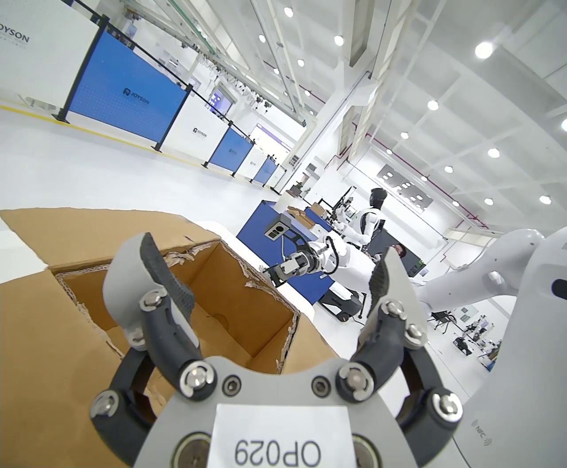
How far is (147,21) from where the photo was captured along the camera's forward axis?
5683mm

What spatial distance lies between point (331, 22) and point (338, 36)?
0.343 m

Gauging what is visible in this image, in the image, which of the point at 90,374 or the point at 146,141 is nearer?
the point at 90,374

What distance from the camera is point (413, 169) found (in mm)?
7295

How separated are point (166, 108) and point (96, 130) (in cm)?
100.7

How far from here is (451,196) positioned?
720.0 centimetres

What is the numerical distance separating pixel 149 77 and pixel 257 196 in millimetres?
3574

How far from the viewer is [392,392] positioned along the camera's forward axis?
6.841 ft

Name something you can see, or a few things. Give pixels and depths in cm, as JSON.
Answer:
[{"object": "box", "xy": [53, 319], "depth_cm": 14.8}]

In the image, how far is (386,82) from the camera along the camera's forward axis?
216.84 inches

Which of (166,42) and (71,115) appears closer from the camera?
(71,115)

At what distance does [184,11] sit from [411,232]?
385.08 inches

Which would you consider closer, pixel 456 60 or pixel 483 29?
pixel 483 29

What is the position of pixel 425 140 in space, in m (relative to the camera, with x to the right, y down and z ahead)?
(4.743, -3.119, 6.484)

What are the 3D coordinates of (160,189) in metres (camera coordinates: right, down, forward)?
(-1.311, -0.561, 2.383)

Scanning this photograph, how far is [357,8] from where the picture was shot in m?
4.263

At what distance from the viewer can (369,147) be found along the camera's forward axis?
756.8 cm

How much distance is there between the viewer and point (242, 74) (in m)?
6.314
